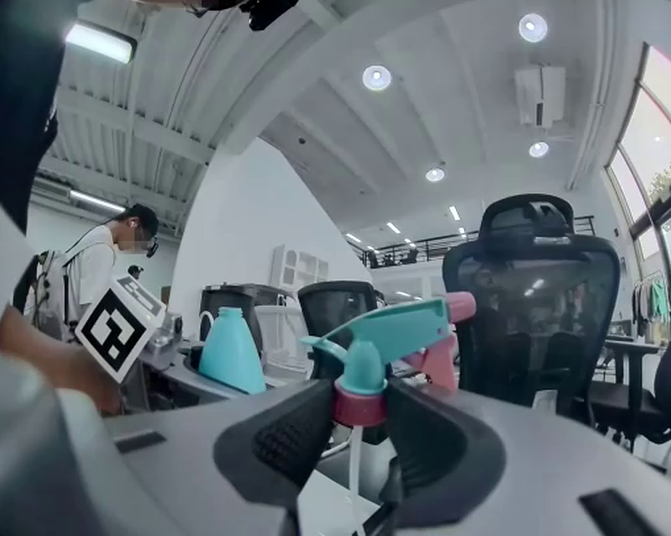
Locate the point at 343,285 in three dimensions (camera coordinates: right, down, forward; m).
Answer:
(0.028, 0.060, 0.696)

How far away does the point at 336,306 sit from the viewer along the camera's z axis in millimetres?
753

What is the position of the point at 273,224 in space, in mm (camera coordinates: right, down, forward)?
(-958, -672, 3026)

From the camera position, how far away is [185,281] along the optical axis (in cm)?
142.0

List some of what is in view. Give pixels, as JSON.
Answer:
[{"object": "bottle", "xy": [233, 354]}, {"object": "dip tube", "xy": [355, 461]}]

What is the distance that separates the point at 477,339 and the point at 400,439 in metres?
0.476

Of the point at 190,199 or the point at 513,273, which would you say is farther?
the point at 190,199

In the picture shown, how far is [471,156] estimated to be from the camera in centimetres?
408.3

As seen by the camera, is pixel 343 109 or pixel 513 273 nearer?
pixel 513 273

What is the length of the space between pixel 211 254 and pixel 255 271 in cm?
111.6

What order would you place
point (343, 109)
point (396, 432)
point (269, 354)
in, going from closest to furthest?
1. point (396, 432)
2. point (269, 354)
3. point (343, 109)

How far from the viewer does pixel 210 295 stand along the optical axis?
1.468 metres

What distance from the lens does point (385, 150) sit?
14.642ft

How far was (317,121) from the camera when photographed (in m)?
3.824

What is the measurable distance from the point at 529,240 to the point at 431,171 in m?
5.234

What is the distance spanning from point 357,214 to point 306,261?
3.607 m

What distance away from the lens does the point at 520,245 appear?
0.346 meters

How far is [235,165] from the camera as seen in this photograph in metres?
1.827
